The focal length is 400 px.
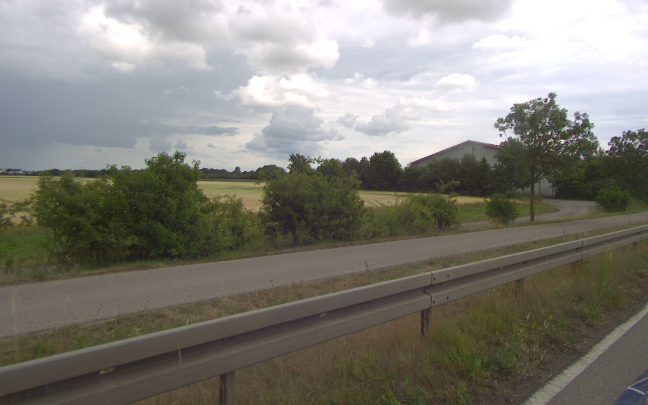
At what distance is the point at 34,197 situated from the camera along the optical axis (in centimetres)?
752

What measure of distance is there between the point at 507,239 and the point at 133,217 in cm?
1066

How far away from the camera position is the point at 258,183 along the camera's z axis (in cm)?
1192

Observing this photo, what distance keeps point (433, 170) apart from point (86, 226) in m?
64.1

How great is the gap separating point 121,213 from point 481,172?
200 ft

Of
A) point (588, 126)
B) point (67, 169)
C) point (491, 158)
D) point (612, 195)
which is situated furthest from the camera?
point (491, 158)

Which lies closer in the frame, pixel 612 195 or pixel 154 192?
pixel 154 192

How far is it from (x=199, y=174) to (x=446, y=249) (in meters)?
6.51

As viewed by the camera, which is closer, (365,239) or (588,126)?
(365,239)

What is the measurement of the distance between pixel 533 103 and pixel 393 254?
17.5 m

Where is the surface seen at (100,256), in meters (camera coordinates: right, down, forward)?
(-4.90, 1.14, 8.72)

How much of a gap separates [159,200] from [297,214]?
14.0 ft

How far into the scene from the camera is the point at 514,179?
5742 cm

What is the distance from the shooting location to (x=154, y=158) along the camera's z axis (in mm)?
9127

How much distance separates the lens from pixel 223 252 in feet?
29.8

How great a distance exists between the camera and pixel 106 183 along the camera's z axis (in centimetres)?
938

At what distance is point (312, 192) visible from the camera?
11.4 m

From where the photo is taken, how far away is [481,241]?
11775 millimetres

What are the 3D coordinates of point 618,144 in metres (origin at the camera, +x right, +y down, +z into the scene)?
(33.90, -6.36, 45.85)

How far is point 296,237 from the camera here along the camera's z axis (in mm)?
11300

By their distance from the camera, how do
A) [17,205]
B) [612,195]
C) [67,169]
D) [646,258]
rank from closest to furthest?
[646,258] → [17,205] → [67,169] → [612,195]

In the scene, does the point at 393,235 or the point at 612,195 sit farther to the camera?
the point at 612,195

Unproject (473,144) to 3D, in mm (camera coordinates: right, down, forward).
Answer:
(28550, -10566, 76054)
